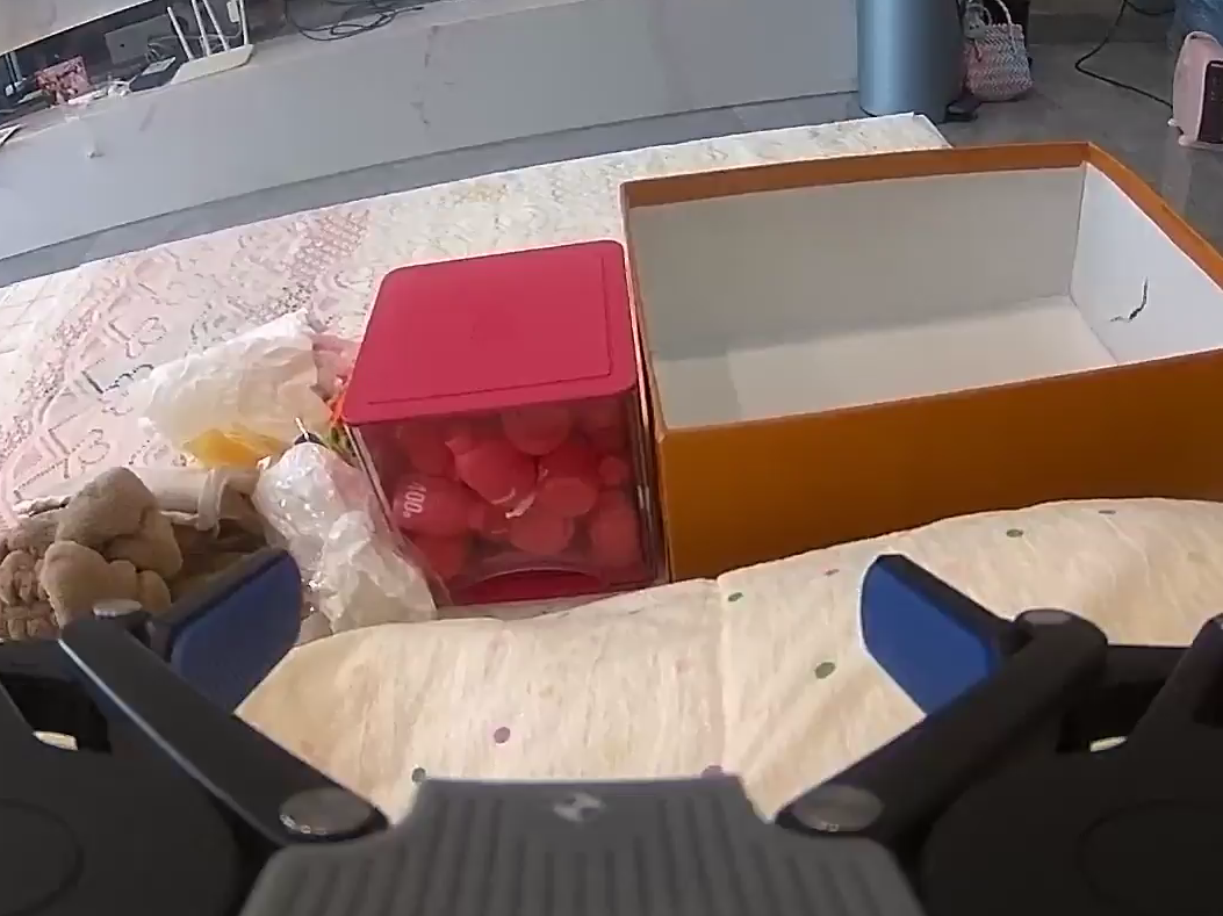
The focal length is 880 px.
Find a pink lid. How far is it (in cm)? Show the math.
Location: (517, 327)
Opposite edges: (360, 350), (629, 315)
Size in pixels = sqrt((629 - 360)^2 + (350 - 315)^2) = 271 px
Real size: about 11.5 cm
Distance = focal length * real size / size in pixels = 880 * 11.5 / 271 = 37.3 cm
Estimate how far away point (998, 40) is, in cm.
172.6
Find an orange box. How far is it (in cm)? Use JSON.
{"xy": [885, 343], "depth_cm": 50.2}
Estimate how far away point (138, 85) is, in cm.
183.6
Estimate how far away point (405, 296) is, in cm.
39.6
